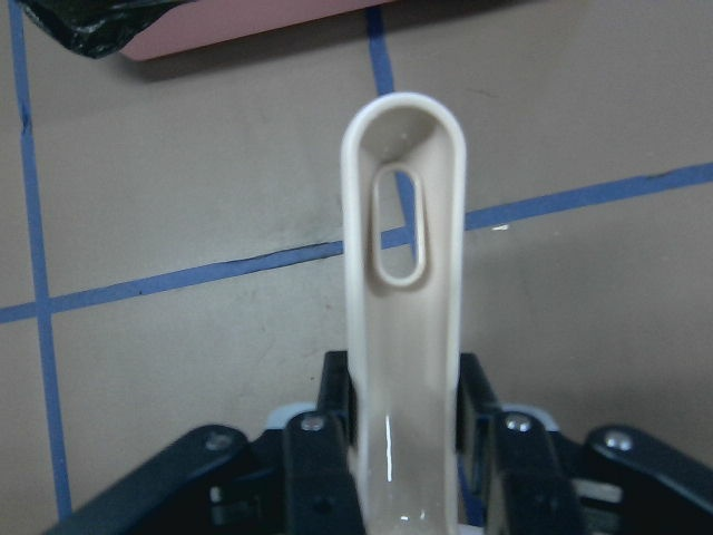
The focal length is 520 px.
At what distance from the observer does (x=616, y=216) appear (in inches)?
10.51

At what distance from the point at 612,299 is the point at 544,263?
0.037 metres

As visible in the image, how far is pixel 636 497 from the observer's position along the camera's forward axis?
97 millimetres

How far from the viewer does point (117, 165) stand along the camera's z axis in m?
0.320

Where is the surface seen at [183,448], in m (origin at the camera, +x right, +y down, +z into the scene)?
(-0.034, 0.035, 0.098)

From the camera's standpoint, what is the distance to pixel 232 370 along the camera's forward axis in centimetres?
29.0

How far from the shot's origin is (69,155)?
327 millimetres

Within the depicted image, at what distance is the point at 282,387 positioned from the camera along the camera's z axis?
0.931 ft

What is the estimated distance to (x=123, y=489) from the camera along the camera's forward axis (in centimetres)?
8.7

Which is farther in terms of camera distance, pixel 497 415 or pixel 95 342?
pixel 95 342

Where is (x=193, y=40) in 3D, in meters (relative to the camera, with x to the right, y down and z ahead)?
(-0.099, -0.132, 0.302)

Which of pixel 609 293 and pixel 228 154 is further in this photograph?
pixel 228 154

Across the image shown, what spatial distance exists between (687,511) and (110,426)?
0.293 m

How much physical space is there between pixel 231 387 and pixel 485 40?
24.3 cm

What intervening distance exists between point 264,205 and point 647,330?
215mm

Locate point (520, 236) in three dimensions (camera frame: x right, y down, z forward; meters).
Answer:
(0.085, -0.015, 0.273)

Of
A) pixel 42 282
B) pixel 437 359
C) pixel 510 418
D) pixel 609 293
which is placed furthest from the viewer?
pixel 42 282

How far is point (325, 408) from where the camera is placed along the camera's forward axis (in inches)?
4.74

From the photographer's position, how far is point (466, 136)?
0.286 metres

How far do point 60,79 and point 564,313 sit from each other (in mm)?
343

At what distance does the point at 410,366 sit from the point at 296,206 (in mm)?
163

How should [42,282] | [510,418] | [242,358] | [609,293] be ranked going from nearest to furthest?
[510,418]
[609,293]
[242,358]
[42,282]

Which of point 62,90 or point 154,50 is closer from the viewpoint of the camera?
point 154,50
